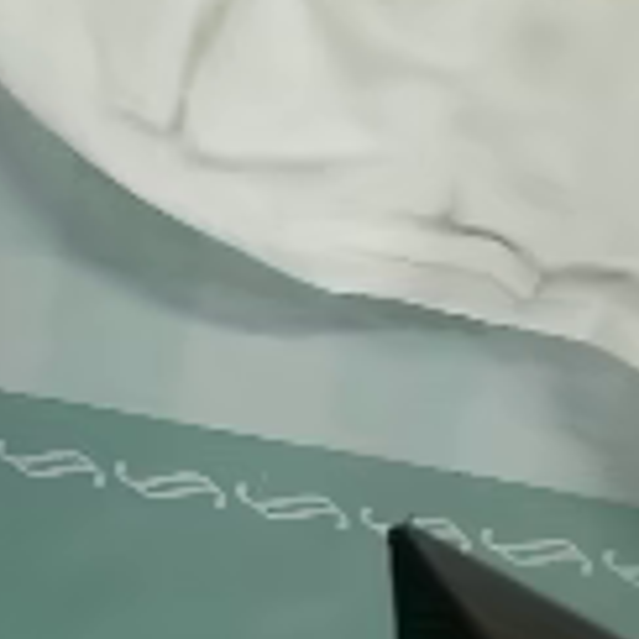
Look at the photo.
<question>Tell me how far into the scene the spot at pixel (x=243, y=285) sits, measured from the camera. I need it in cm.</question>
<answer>Roughly 34.0 centimetres.</answer>
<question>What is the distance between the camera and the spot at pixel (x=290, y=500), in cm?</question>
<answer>Roughly 35.1 centimetres.</answer>
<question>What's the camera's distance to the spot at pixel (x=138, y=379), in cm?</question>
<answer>Roughly 34.2 centimetres.</answer>
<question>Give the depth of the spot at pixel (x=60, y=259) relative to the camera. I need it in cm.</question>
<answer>Roughly 33.4 centimetres.</answer>
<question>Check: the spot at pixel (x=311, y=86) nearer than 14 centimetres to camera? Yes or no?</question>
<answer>No.</answer>
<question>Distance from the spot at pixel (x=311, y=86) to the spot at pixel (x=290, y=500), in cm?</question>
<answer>Roughly 11.8 centimetres.</answer>
